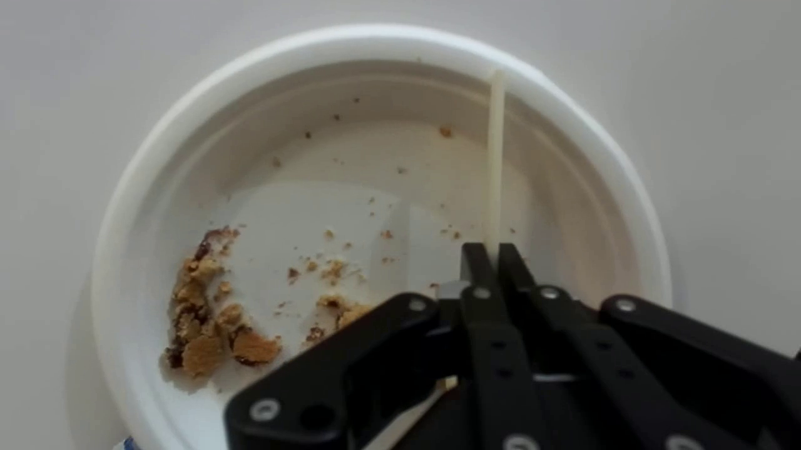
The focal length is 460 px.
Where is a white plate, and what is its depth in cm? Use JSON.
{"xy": [201, 182], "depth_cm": 17.8}
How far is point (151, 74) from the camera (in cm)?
18.0
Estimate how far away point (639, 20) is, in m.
0.174
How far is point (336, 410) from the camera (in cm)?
8.6
